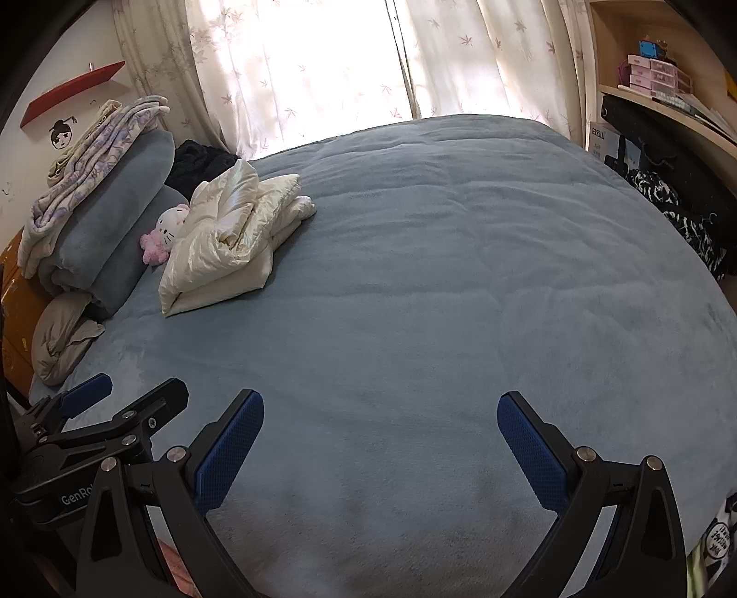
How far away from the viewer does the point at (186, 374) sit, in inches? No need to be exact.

12 inches

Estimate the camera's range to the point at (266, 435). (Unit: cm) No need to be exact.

24 centimetres

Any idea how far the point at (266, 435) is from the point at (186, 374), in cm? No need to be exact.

15 centimetres

